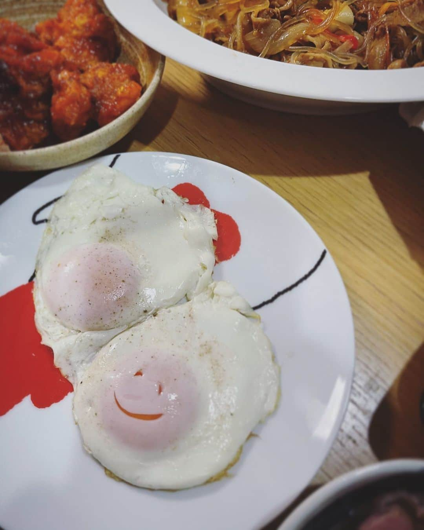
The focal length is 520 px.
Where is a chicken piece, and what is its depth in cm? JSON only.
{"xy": [69, 105], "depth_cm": 29.8}
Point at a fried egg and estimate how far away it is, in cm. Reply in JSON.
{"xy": [116, 262], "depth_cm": 25.7}
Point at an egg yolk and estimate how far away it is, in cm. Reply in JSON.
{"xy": [149, 401], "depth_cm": 22.9}
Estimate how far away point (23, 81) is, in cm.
30.5
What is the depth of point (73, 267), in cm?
25.5
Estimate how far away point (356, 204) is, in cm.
28.8
